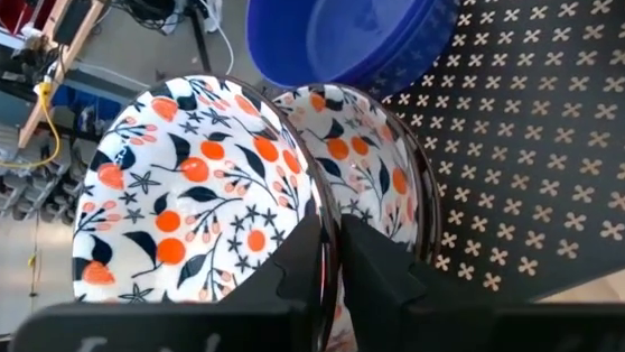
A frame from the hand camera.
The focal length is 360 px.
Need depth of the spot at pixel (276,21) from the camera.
Close to 233 mm.
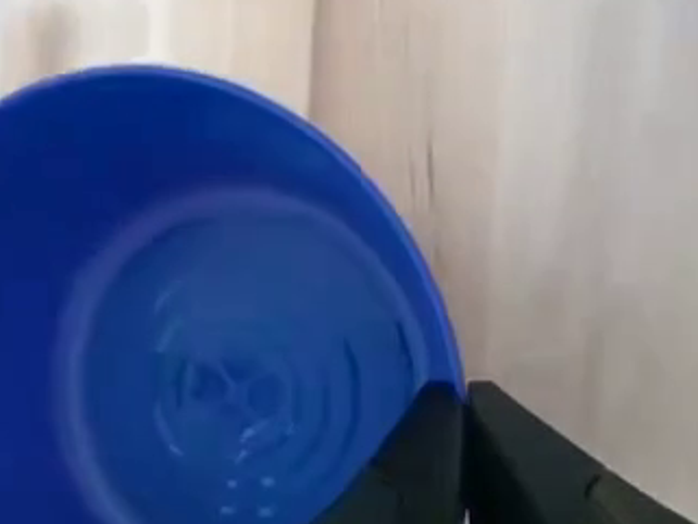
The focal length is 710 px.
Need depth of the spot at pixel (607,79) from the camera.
Close to 159 mm.
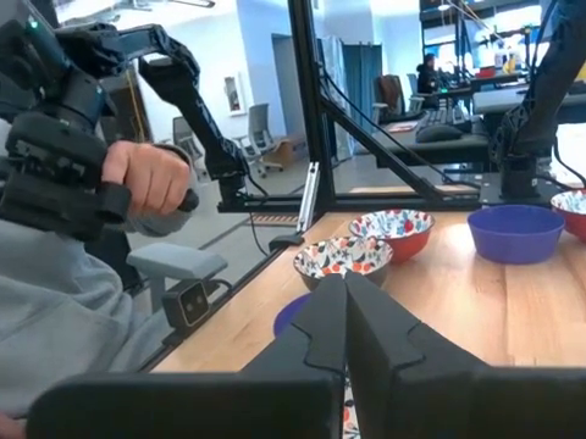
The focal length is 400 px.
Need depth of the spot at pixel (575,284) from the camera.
Close to 433 mm.
